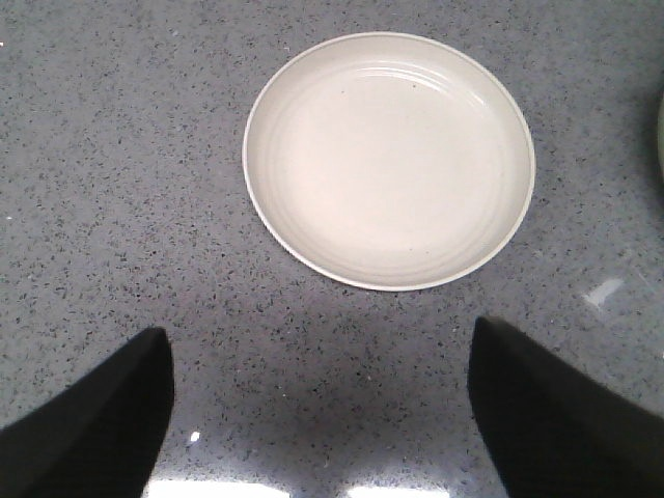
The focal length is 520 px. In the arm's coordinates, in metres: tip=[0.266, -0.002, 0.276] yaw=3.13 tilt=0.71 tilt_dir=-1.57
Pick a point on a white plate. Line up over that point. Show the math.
White plate: pixel (388, 156)
Going straight down, the gripper lands at: (313, 388)
Offset right in the image ≈ 0.052 m
Offset up in the image ≈ 0.158 m
Image right, in the arm's axes = (cos(yaw), sin(yaw)) = (cos(3.13), sin(3.13)) = (-1.000, 0.012)
Image up, in the arm's axes = (-sin(yaw), cos(yaw)) = (-0.012, -1.000)
Move = offset right × image right + offset up × image up = 0.052 × (-1.000, 0.012) + 0.158 × (-0.012, -1.000) = (-0.054, -0.157) m
Target = tip + move = (0.266, -0.002) + (-0.054, -0.157) = (0.212, -0.159) m
Length of the move = √((-0.054)² + (-0.157)²) = 0.166 m
Lined up already (within 0.02 m)? 0.166 ≥ 0.02, so no
